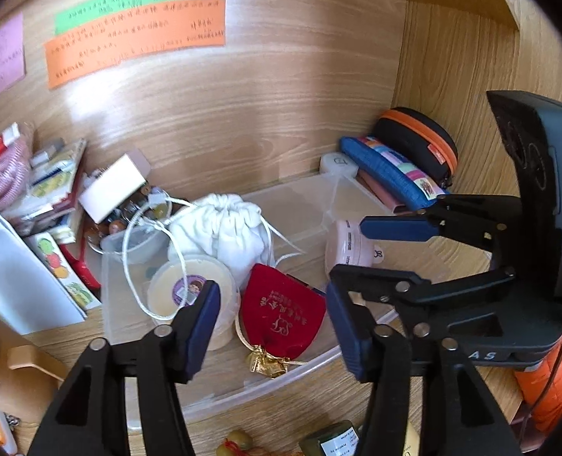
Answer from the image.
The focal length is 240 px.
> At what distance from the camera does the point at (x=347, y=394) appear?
about 15.8 centimetres
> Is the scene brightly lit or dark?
It is brightly lit, with most objects easy to see.
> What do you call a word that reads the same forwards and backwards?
A palindrome
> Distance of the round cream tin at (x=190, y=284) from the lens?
about 15.8 centimetres
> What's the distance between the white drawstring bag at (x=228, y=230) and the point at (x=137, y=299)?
about 7.9 centimetres
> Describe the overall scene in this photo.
A black robotic gripper reaches over a clear plastic bin on a wooden surface, with small pouches and round containers inside the bin. Books, boxes and other small items are crowded around it. Behind them is a wood-grain panel with colored paper strips stuck to it.
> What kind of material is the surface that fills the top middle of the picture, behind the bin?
Wood or wood-grain paneling
